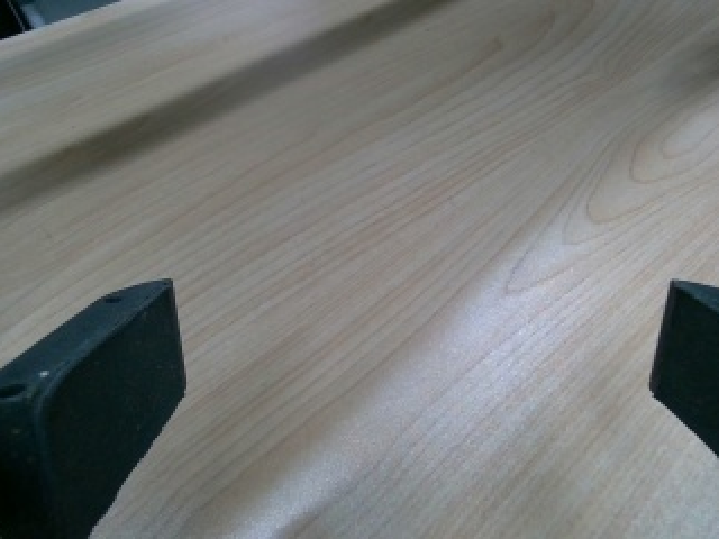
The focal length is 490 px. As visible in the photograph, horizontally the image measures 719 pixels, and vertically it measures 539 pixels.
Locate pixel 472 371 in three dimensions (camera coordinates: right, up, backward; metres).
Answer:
(0.031, -0.028, -0.134)

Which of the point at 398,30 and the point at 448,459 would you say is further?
the point at 398,30

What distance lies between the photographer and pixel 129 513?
4.66 inches

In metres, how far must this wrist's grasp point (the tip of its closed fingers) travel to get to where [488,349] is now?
0.039

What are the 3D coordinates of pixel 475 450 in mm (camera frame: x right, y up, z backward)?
(28, -44, -119)

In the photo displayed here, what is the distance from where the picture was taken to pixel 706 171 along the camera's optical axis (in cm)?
18.0

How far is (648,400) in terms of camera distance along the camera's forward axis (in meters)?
0.122

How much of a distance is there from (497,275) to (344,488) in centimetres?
8.0

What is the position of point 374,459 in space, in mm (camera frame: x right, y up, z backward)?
(4, -47, -120)

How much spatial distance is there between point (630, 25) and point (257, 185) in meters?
0.231

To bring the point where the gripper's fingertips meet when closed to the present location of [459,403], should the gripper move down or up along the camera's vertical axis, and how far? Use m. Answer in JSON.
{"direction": "down", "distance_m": 0.029}

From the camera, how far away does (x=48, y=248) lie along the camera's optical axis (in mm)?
196

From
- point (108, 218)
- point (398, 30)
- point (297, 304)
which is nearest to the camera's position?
point (297, 304)

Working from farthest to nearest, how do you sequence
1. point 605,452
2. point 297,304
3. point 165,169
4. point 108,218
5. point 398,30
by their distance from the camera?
point 398,30, point 165,169, point 108,218, point 297,304, point 605,452

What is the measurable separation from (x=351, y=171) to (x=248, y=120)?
0.078 meters

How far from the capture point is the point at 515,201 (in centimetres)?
18.1

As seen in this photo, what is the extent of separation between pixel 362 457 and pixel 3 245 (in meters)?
0.177

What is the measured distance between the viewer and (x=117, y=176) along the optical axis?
0.747 feet

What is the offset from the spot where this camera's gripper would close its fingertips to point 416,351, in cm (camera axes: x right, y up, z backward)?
(0.5, -1.7, -2.8)

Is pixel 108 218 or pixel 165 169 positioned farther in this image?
pixel 165 169

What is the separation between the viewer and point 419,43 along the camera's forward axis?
0.290 metres

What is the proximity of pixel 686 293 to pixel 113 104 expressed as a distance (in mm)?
301

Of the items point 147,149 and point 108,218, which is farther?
point 147,149

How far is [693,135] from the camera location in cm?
19.6

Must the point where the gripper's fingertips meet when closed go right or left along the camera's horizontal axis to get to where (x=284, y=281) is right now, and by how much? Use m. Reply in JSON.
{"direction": "left", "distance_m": 0.037}

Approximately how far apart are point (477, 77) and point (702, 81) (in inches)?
4.06

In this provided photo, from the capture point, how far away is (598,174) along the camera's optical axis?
18.5 centimetres
